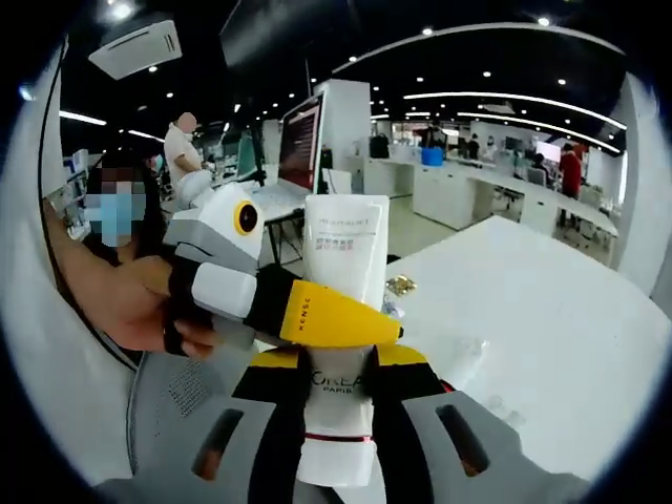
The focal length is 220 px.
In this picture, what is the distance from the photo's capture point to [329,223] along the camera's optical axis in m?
0.10

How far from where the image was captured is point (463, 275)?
506 mm

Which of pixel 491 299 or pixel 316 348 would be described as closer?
pixel 316 348

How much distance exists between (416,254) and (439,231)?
7.168 ft

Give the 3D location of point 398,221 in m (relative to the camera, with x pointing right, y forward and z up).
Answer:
(0.806, 2.865, 0.351)

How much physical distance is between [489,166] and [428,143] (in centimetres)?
157.9

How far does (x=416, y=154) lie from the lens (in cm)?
298.2

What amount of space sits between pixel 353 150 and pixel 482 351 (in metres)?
4.53

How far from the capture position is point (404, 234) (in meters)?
2.47

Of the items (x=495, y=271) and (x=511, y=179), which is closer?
(x=495, y=271)

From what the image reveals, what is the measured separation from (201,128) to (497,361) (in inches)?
232.85

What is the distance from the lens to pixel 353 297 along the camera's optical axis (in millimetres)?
96

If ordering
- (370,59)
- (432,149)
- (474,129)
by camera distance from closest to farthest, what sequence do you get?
(432,149), (370,59), (474,129)

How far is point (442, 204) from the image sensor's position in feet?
8.66

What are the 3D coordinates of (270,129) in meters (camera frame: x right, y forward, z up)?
(-1.749, 5.014, 3.063)

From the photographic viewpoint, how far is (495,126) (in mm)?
3920

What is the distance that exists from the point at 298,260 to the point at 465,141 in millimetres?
5307

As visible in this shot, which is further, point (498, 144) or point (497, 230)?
point (498, 144)

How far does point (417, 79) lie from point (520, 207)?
343.2cm

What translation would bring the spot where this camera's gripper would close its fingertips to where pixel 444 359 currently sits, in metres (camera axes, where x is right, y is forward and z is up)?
(0.165, 0.174, -0.129)

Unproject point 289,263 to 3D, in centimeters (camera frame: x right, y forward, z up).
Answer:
(-44.9, 202.9, -14.4)

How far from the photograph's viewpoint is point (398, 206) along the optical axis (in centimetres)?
347.2

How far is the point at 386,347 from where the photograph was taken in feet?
0.31

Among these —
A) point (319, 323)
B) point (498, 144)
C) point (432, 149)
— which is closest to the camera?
point (319, 323)

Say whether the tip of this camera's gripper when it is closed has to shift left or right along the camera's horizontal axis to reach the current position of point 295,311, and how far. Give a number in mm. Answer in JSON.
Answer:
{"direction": "left", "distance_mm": 28}

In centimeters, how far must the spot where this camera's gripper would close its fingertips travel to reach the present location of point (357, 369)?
3.8

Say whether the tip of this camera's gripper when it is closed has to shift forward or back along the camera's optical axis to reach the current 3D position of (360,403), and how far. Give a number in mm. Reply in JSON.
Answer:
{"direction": "back", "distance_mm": 42}
